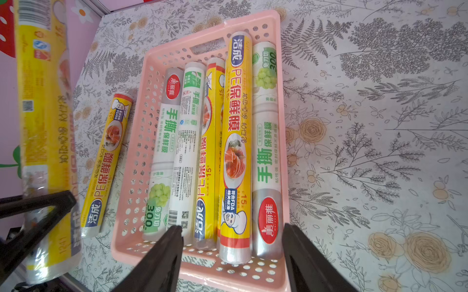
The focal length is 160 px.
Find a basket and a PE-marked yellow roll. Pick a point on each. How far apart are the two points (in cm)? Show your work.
Basket: pixel (262, 276), depth: about 18.4 cm
PE-marked yellow roll: pixel (236, 144), depth: about 21.9 cm
Gap in the image plane: about 14.1 cm
Depth gap = 21.9 - 18.4 = 3.5 cm
Straight-line distance = sqrt(gap in the image plane^2 + depth gap^2) = sqrt(14.1^2 + 3.5^2) = 14.5 cm
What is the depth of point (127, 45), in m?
0.499
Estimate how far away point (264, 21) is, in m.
0.248
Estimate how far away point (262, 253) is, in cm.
20.5
